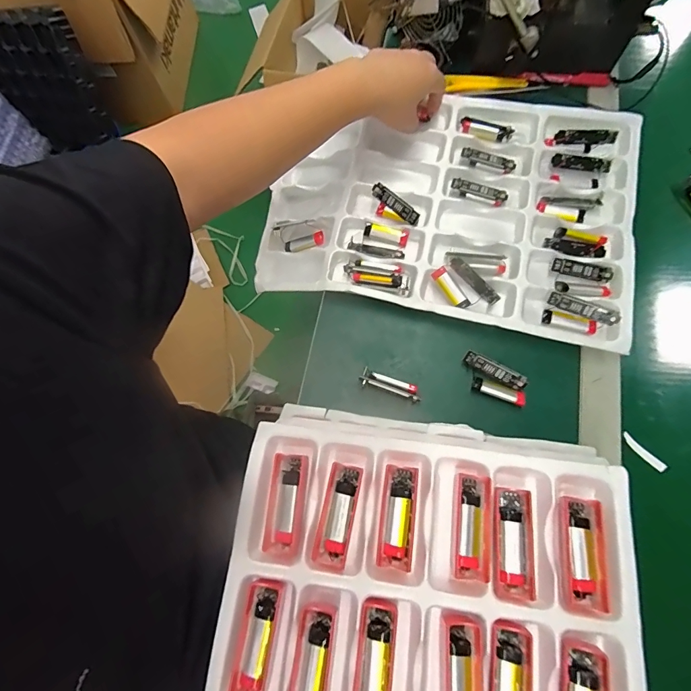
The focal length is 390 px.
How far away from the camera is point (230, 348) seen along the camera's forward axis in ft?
4.23

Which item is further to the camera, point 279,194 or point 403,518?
point 279,194

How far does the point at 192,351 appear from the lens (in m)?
1.27

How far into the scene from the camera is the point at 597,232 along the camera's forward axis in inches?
18.11

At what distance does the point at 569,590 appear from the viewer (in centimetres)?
29.8

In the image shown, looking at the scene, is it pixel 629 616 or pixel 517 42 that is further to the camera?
pixel 517 42

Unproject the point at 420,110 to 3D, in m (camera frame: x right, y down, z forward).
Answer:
(0.102, -0.320, 0.524)

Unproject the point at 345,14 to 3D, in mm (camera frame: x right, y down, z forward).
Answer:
(1, -1025, 1194)

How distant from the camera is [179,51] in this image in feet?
5.38

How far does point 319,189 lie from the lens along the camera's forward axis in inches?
20.41

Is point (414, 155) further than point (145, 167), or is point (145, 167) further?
point (414, 155)

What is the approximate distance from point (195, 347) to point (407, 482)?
1.10m

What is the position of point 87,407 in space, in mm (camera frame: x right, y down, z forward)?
(-258, 62, 385)

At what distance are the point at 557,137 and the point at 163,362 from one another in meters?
1.19

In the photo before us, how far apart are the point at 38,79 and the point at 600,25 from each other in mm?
1640

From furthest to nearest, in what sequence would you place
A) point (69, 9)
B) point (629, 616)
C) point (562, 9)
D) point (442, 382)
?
point (69, 9) → point (562, 9) → point (442, 382) → point (629, 616)

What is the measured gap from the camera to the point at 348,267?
458 mm

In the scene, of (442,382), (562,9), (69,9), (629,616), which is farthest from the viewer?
(69,9)

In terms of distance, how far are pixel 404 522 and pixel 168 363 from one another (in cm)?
113.1

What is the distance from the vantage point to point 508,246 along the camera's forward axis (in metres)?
0.46

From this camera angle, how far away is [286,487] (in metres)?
0.33

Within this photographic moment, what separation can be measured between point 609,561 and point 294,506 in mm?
256

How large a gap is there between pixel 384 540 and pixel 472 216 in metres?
0.39
